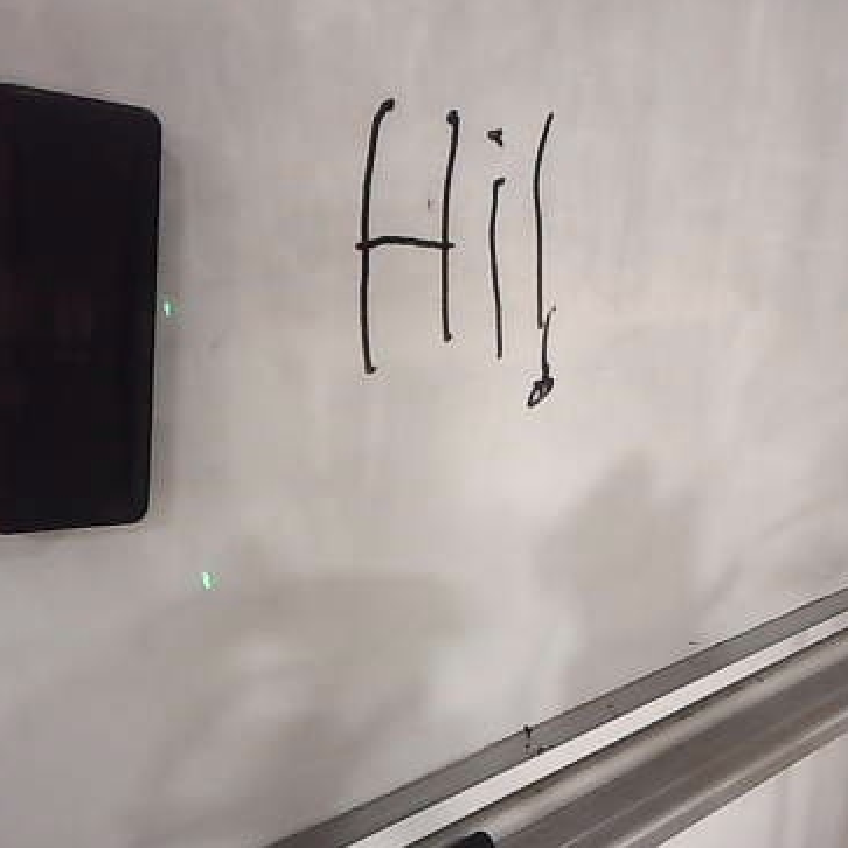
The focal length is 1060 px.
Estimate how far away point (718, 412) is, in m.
0.57
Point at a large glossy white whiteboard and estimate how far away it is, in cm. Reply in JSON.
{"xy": [737, 281], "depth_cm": 54.5}
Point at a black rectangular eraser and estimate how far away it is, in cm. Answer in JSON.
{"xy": [54, 309], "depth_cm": 30.5}
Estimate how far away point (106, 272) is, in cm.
31.1
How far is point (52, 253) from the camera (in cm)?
30.0
